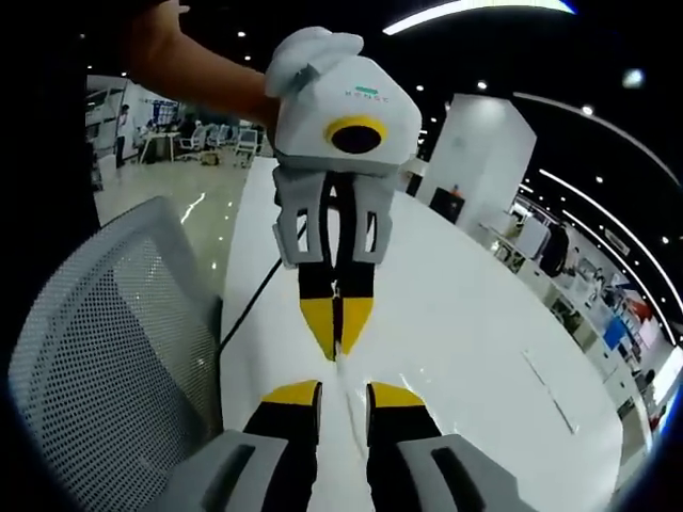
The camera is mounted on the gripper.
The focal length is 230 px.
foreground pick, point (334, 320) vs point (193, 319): Point (334, 320)
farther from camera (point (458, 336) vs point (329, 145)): Point (458, 336)
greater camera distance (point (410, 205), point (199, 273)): Point (410, 205)
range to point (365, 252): 6.0 inches
